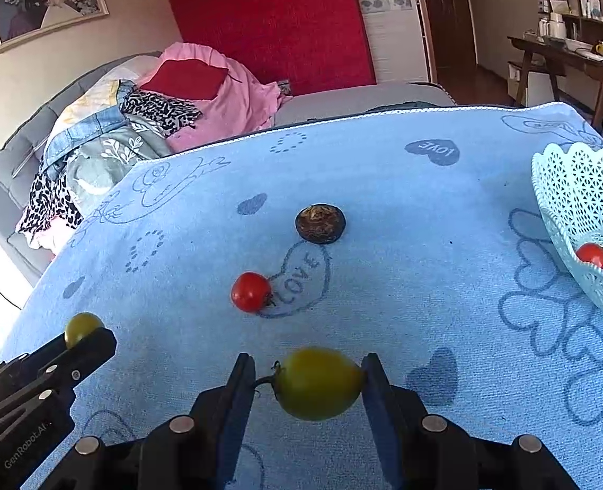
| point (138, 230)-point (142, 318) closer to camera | Point (142, 318). |
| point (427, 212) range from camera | 10.6 inches. |
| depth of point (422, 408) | 3.0 inches. |
